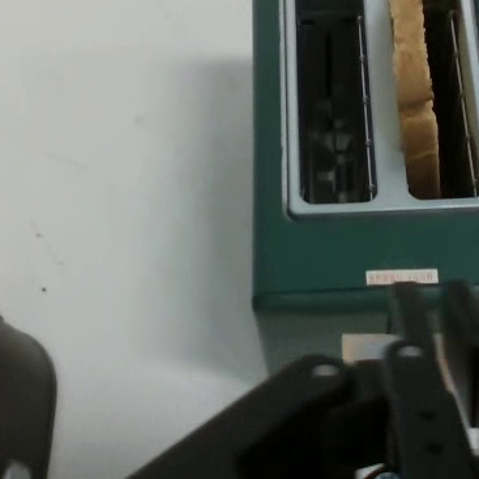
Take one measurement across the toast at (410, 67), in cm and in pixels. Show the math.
Physical size ≈ 1.5 cm
Edge pixels: (393, 69), (428, 65)
Size in the image = √((428 − 393)² + (69 − 65)²) = 35 px
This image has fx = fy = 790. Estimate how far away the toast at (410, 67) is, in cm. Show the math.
Distance = focal length × physical size ÷ size in the image = 790 × 1.5 ÷ 35 = 33.9 cm
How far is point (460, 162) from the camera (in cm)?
39.6
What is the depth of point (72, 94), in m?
0.58
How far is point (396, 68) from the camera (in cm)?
34.1
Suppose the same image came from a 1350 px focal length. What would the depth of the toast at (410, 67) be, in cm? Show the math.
Distance = focal length × physical size ÷ size in the image = 1350 × 1.5 ÷ 35 = 57.9 cm
